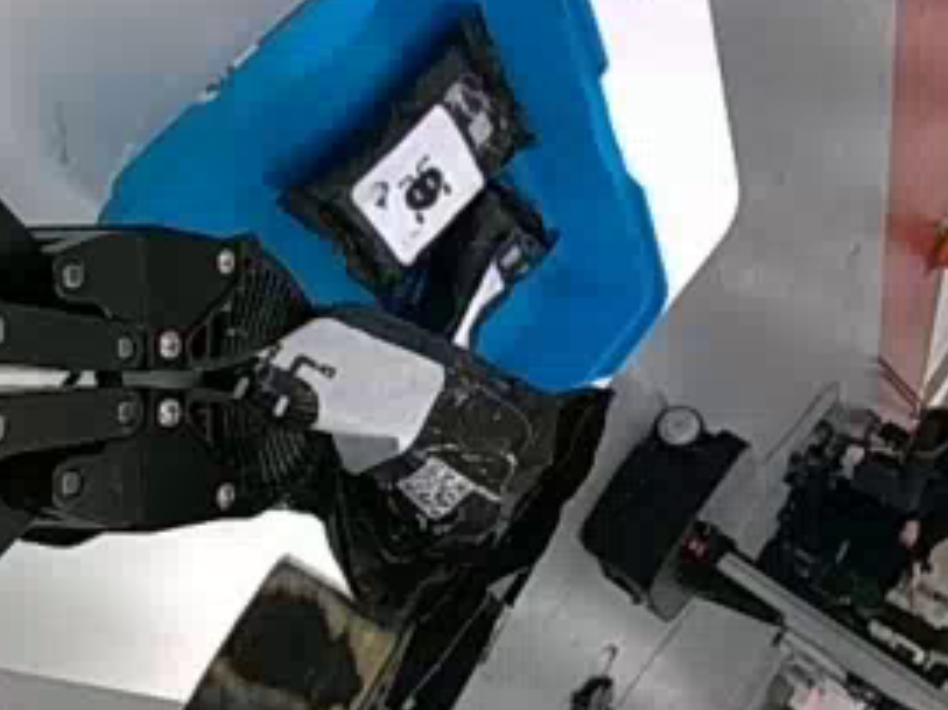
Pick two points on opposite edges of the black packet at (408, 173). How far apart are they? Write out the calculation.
Real size ≈ 12.4 cm
Edges: (337, 245), (505, 77)
Apparent size = √((505 - 337)² + (245 - 77)²) = 238 px
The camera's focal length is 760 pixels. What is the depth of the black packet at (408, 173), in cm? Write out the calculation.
Distance = focal length × real size / apparent size = 760 × 12.4 / 238 = 39.6 cm
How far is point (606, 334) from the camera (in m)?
0.547
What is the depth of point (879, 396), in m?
4.933
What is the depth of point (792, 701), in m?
5.975
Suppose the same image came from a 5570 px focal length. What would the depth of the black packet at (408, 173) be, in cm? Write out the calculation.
Distance = focal length × real size / apparent size = 5570 × 12.4 / 238 = 290.2 cm
